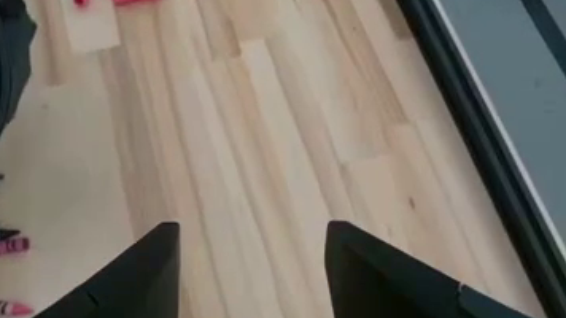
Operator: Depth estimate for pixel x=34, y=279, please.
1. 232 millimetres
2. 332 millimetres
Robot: 2
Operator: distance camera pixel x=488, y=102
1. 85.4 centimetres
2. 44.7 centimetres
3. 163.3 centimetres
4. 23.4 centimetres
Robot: 2
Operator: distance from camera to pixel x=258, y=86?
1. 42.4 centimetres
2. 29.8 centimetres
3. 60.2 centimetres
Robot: 1
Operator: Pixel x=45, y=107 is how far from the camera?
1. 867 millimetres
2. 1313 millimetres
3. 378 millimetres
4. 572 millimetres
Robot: 3
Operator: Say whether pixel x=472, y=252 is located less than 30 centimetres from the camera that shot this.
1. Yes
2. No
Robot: 2
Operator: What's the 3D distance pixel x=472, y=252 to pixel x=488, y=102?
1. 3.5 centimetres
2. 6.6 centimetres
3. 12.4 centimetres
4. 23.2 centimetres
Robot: 3
